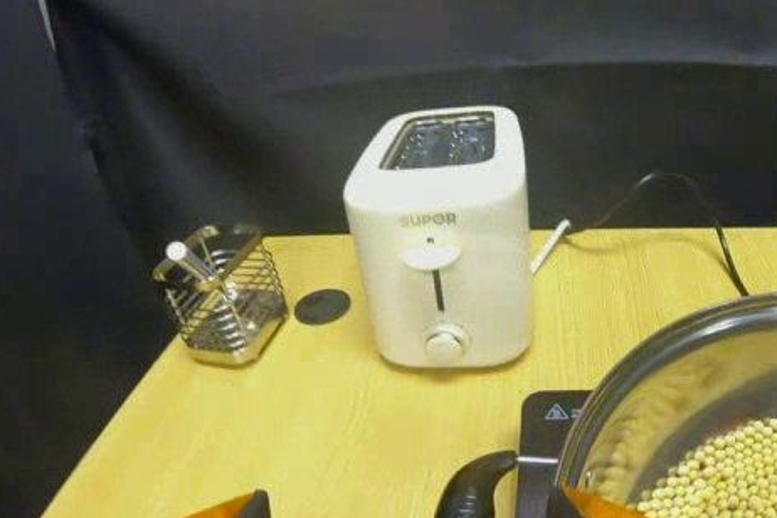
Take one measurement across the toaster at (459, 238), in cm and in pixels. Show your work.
Physical size ≈ 11.2 cm
Endpoints: (355, 246), (530, 233)
Apparent size = √((530 − 355)² + (246 − 233)²) = 175 px
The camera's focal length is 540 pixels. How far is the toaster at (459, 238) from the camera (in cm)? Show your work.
Depth = focal length × physical size ÷ apparent size = 540 × 11.2 ÷ 175 = 34.6 cm
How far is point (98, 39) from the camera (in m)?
0.53
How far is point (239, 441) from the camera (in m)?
0.35
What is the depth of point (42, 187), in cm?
52.9
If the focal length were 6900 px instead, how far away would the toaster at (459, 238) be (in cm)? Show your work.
Depth = focal length × physical size ÷ apparent size = 6900 × 11.2 ÷ 175 = 441.6 cm
